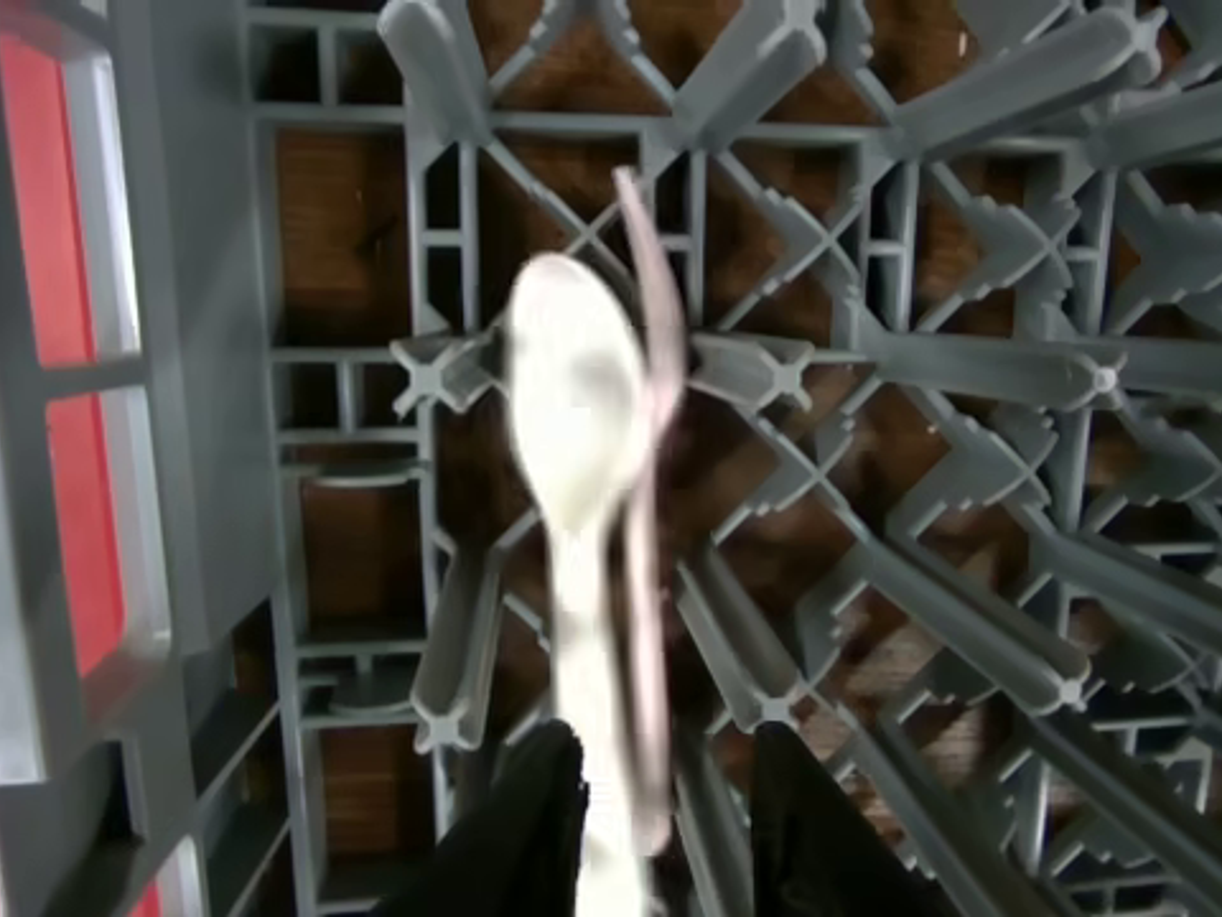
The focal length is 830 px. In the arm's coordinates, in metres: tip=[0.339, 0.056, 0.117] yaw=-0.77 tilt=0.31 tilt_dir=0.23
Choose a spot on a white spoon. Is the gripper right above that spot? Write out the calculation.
White spoon: at (574, 411)
Where the gripper would land: (598, 555)
Gap right in the image ≈ -0.004 m
Gap up in the image ≈ 0.030 m
Image right, in the arm's axes = (cos(yaw), sin(yaw)) = (cos(-0.77), sin(-0.77)) = (0.718, -0.696)
Image up, in the arm's axes = (-sin(yaw), cos(yaw)) = (0.696, 0.718)
Move = gap right × image right + gap up × image up = -0.004 × (0.718, -0.696) + 0.030 × (0.696, 0.718) = (0.018, 0.024) m
Goal = tip + move = (0.339, 0.056) + (0.018, 0.024) = (0.357, 0.080) m
Distance to move = √(0.018² + 0.024²) = 0.030 m
Lined up (within 0.02 m)? 0.030 ≥ 0.02, so no
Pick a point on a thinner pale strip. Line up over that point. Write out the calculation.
Thinner pale strip: at (653, 334)
Where the gripper would land: (598, 555)
Gap right in the image ≈ 0.013 m
Gap up in the image ≈ 0.047 m
Image right, in the arm's axes = (cos(yaw), sin(yaw)) = (cos(-0.77), sin(-0.77)) = (0.718, -0.696)
Image up, in the arm's axes = (-sin(yaw), cos(yaw)) = (0.696, 0.718)
Move = gap right × image right + gap up × image up = 0.013 × (0.718, -0.696) + 0.047 × (0.696, 0.718) = (0.042, 0.025) m
Goal = tip + move = (0.339, 0.056) + (0.042, 0.025) = (0.381, 0.081) m
Distance to move = √(0.042² + 0.025²) = 0.049 m
Lined up already (within 0.02 m)? 0.049 ≥ 0.02, so no
